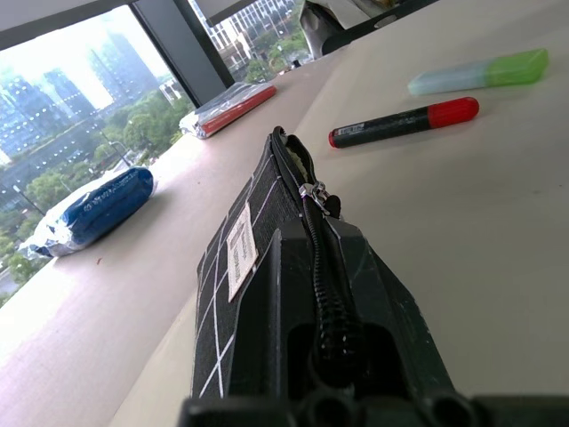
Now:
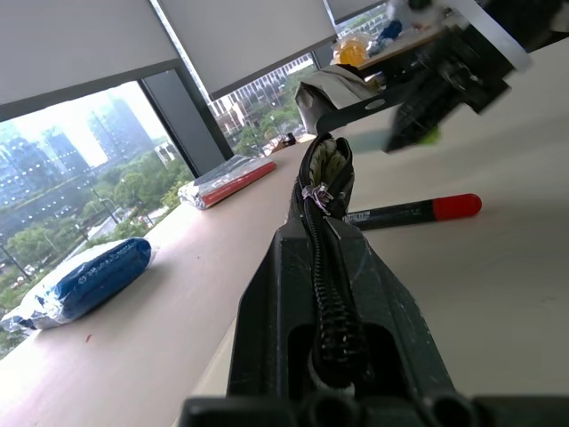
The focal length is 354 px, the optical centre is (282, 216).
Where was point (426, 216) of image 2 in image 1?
[420, 125]
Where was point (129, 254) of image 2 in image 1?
[131, 183]
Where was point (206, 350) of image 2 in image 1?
hidden
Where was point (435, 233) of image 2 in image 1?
[428, 137]
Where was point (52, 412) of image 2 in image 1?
[69, 321]
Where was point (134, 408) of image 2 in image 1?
[136, 313]
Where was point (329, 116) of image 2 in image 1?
[335, 37]
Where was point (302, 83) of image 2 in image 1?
[307, 2]
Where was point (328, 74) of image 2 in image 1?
out of view
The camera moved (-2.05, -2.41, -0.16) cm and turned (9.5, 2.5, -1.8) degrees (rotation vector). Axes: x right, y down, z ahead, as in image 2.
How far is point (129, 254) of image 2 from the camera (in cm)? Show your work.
In image 1: (131, 183)
Lens distortion: small
With the camera's turn undone = (131, 183) rotated by (-9.5, -2.5, 1.8) degrees = (113, 237)
Parallax in y = 237 - 254 = -17 px
Pixels from centre = 237 - 216 = 21 px
Depth = (focal length · move down - pixels from centre · move ahead) / parallax = (354 · (-2.41) - 21 · (-0.16)) / (-17) = (-853.14 - (-3.36)) / (-17) = -849.78 / (-17) = 50.0 cm
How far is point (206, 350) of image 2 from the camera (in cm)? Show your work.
In image 1: hidden, so can't triangulate
Depth by eye ≈ 27.5 cm
